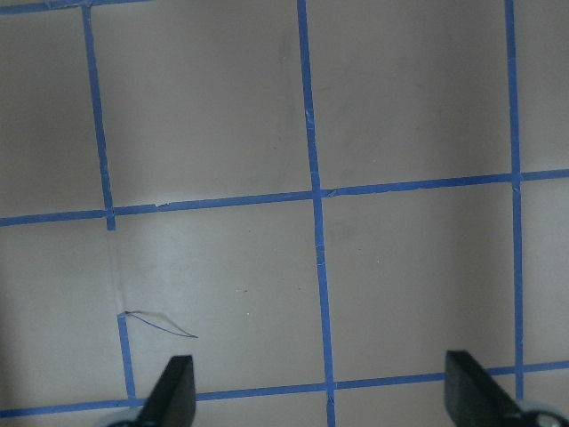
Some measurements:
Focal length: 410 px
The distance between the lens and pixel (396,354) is 51.1 centimetres.
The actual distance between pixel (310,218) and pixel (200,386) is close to 24.9 centimetres.
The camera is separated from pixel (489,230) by 49.7 centimetres.
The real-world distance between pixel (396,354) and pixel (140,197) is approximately 36.3 centimetres.
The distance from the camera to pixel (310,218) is 49.1 centimetres.
